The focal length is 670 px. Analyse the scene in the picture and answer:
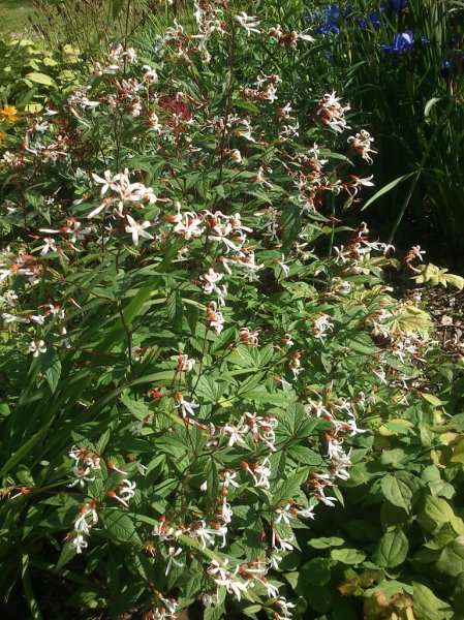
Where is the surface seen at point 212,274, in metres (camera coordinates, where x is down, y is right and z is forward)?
(-0.09, -0.05, 1.64)

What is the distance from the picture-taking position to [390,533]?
196 centimetres

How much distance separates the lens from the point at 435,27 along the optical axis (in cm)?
323

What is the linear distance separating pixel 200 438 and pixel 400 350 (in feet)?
2.67

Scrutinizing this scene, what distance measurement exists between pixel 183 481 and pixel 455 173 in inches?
90.8

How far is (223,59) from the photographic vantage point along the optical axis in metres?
2.69

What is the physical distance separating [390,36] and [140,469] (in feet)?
9.55

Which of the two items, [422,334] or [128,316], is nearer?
[128,316]

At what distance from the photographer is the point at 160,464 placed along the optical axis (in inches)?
70.1

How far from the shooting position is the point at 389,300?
2.81m

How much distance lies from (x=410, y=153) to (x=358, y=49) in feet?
2.22

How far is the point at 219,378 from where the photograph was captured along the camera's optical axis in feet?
6.11

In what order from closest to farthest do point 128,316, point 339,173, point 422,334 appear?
point 128,316 < point 422,334 < point 339,173

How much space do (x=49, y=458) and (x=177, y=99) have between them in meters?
1.52

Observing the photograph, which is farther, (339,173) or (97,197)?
(339,173)

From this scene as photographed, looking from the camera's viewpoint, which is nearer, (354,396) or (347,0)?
(354,396)

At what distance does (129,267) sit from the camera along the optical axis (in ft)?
8.11

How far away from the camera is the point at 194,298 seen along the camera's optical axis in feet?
6.77

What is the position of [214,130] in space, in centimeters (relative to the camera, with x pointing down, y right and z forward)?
(-62, -6, 234)

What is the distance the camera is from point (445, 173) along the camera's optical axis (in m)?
3.37

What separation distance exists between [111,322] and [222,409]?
0.50 m

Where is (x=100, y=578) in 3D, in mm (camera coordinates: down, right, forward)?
(828, -405, 2076)

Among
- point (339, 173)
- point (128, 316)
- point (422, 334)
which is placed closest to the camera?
point (128, 316)
